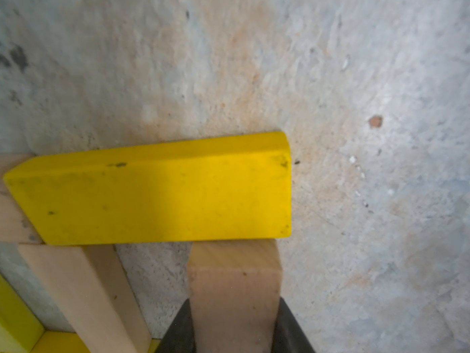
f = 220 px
> Which is closer to the end-of-arm tool, the yellow bar located at [149, 189] or the tan bar located at [235, 290]?
Looks like the tan bar.
